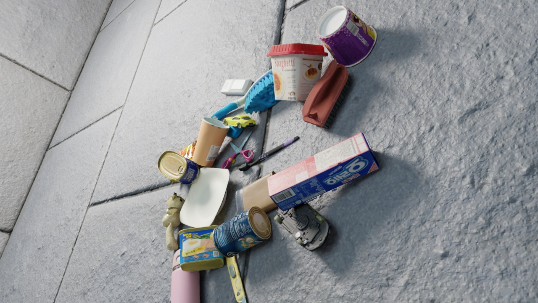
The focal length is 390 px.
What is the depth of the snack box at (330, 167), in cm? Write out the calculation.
Edge pixels: (269, 196), (371, 149)
Physical size across the line of sight ≈ 21.1 cm
Size in the image = √((371 - 269)² + (196 - 149)²) = 112 px
Depth = focal length × physical size / size in the image = 390 × 21.1 / 112 = 73.5 cm
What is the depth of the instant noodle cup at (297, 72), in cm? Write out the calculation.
Edge pixels: (266, 54), (327, 54)
Physical size across the line of sight ≈ 14.1 cm
Size in the image = 327 - 266 = 61 px
Depth = focal length × physical size / size in the image = 390 × 14.1 / 61 = 90.1 cm
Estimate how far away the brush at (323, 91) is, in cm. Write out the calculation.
Edge pixels: (341, 64), (312, 124)
Physical size across the line of sight ≈ 14.4 cm
Size in the image = √((341 - 312)² + (124 - 64)²) = 67 px
Depth = focal length × physical size / size in the image = 390 × 14.4 / 67 = 83.8 cm
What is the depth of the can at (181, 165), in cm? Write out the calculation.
Edge pixels: (158, 159), (196, 178)
Physical size across the line of sight ≈ 11.9 cm
Size in the image = √((196 - 158)² + (178 - 159)²) = 42 px
Depth = focal length × physical size / size in the image = 390 × 11.9 / 42 = 110.5 cm
